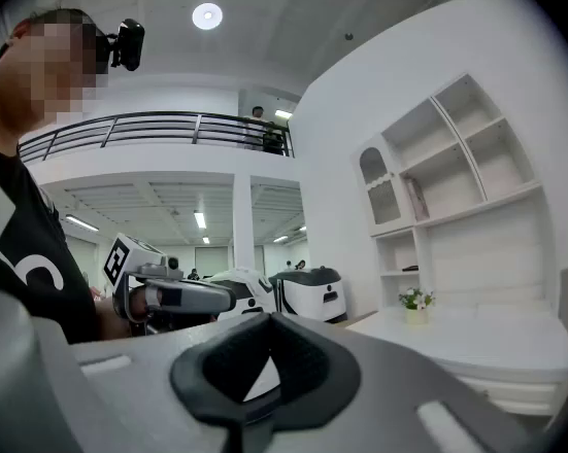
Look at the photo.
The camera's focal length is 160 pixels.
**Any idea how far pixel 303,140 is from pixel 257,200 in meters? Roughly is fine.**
1.4 m

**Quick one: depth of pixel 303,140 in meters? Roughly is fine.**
2.2 m

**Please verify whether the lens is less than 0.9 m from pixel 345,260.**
no

